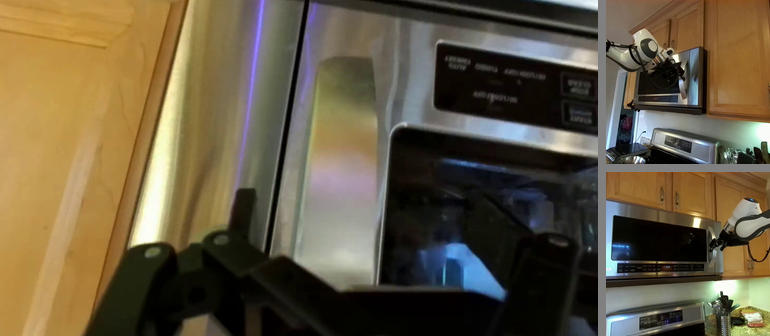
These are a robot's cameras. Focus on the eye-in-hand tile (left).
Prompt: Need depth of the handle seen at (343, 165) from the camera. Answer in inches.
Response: approx. 7.1 in

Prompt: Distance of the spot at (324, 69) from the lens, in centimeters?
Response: approx. 22.7 cm

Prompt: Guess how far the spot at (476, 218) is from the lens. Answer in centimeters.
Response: approx. 15.1 cm

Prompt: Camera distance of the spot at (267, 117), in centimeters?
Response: approx. 22.4 cm

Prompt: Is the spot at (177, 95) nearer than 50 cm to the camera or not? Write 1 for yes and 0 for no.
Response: 1

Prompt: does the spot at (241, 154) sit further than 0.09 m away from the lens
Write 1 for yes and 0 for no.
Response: 1

